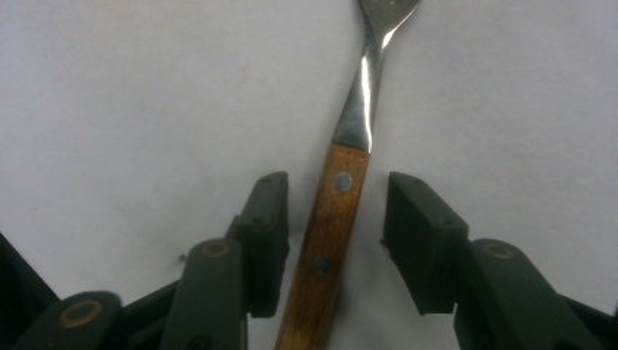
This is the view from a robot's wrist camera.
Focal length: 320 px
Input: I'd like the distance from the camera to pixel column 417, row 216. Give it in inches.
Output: It's about 3.0 inches away.
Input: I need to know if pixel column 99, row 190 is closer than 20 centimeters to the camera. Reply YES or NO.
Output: YES
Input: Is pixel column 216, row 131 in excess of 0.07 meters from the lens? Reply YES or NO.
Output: YES
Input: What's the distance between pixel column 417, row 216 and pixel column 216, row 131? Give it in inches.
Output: Close to 2.9 inches.
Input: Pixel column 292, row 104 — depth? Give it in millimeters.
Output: Roughly 111 millimeters.
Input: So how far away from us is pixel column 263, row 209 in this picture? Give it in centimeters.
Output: The depth is 7.5 centimeters.
